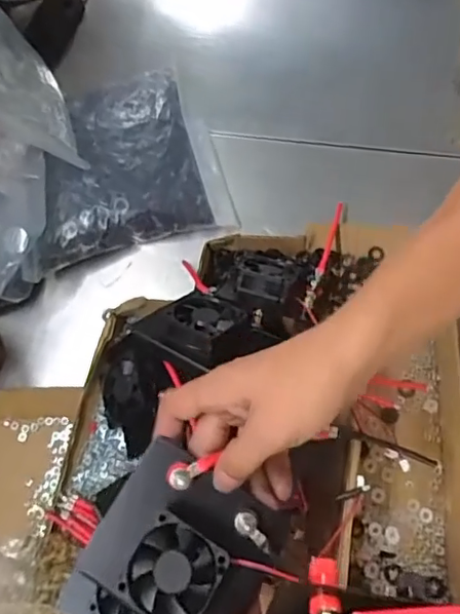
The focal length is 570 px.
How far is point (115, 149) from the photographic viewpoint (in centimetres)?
57.6

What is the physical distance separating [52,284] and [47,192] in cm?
9.5

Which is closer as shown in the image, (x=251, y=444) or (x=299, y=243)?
(x=251, y=444)

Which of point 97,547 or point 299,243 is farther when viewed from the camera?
point 299,243

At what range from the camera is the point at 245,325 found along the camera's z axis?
0.45m

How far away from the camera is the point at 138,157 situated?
1.891 ft

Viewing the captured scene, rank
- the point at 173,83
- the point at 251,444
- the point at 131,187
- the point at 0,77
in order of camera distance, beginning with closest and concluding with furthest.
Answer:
the point at 251,444 → the point at 0,77 → the point at 131,187 → the point at 173,83

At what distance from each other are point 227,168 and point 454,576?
0.42 metres

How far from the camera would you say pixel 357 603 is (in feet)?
1.00

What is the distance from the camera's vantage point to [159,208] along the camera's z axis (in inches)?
22.20

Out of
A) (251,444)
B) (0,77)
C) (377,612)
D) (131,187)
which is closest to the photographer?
(377,612)

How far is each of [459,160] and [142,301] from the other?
366 mm

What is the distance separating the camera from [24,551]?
0.46 m

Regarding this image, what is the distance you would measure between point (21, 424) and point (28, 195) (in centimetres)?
21.5

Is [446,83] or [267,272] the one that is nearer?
[267,272]

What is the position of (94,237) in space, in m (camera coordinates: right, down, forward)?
(-0.132, -0.072, 0.562)

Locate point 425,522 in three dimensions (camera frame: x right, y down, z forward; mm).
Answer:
(166, 177, 509)

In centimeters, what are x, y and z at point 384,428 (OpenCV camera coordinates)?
(13.9, 10.4, 52.9)

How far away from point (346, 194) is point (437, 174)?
0.10 meters

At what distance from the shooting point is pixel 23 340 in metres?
0.60

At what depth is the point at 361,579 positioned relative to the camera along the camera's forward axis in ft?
1.65

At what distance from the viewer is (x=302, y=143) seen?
0.61 m

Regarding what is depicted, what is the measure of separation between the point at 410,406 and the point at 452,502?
0.273 ft
